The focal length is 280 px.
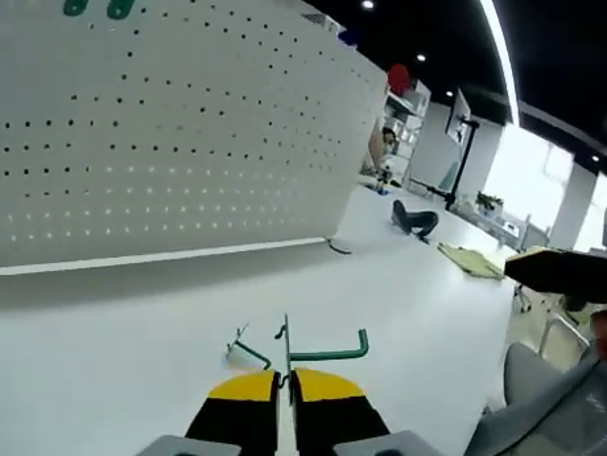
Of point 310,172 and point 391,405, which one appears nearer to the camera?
point 391,405

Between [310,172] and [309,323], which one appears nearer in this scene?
[309,323]

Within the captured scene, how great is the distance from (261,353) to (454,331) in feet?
1.100

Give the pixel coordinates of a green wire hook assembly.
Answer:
(325,354)

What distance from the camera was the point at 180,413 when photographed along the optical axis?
0.168 metres

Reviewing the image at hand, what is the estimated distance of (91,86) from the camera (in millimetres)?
194

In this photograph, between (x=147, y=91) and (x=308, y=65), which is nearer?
(x=147, y=91)

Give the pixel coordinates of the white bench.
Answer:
[49, 365]

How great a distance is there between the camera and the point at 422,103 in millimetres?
4405

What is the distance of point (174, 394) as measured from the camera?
7.16 inches

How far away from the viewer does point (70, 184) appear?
22.2 cm

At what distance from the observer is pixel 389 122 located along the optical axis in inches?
157.95

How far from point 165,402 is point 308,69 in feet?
1.427

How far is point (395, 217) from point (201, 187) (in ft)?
2.248

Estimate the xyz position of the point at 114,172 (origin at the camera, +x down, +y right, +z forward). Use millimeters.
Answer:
(-65, -210, 256)

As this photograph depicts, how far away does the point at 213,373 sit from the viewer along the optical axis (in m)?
0.217

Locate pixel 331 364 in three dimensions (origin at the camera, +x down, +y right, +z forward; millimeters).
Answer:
(145, 33, 274)

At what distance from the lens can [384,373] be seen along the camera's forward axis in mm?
280

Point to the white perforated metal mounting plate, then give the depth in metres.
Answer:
(141, 114), 0.249 metres

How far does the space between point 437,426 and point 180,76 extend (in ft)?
1.550
